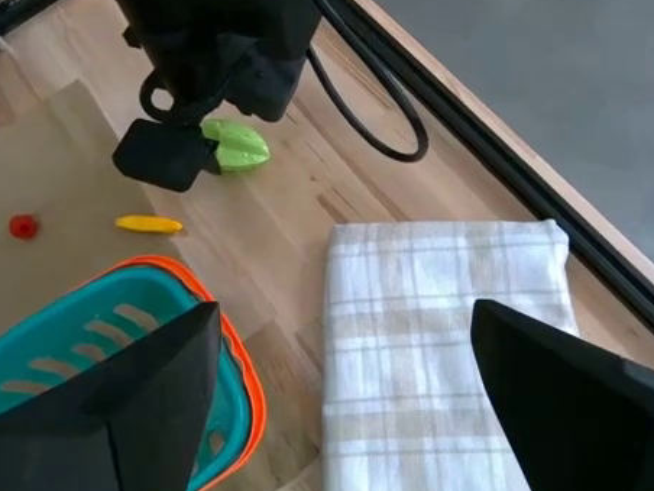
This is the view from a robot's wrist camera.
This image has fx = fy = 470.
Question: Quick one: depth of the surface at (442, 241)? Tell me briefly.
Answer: Estimated at 39.4 cm.

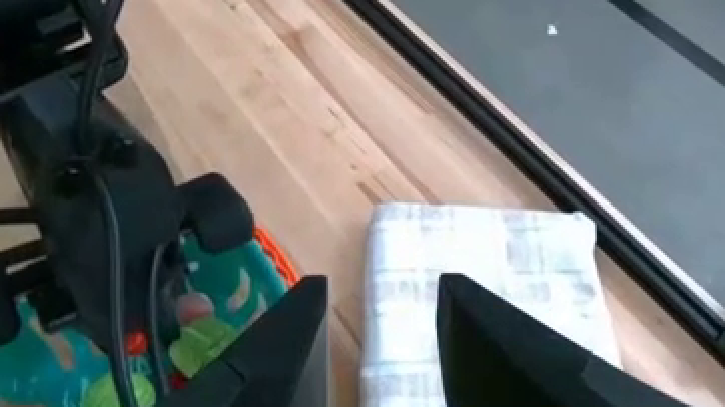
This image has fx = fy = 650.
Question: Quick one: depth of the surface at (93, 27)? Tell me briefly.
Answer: Estimated at 31.2 cm.

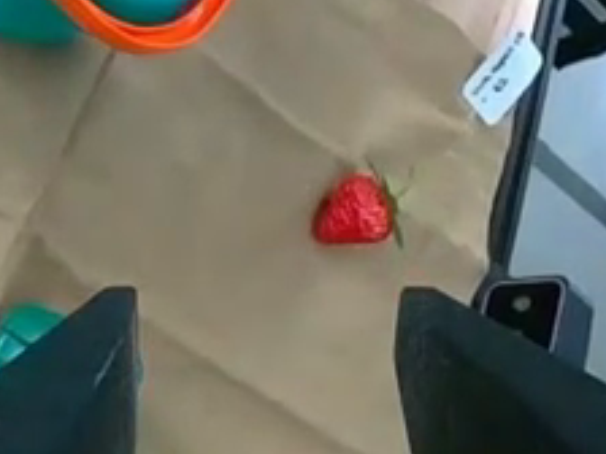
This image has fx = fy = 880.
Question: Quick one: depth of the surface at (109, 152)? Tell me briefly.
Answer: Estimated at 34.2 cm.

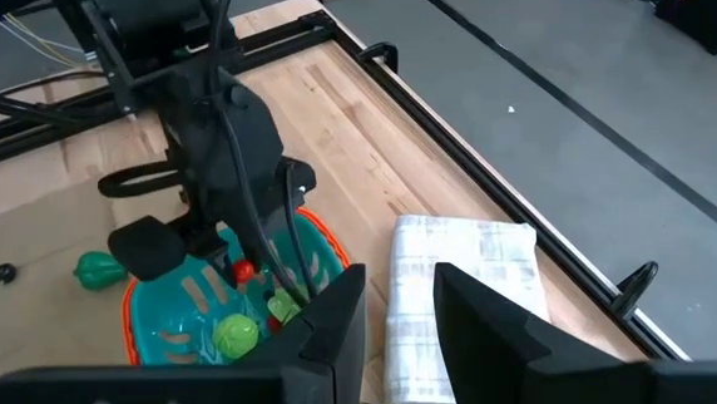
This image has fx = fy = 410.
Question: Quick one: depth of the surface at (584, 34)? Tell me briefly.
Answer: Estimated at 251.6 cm.

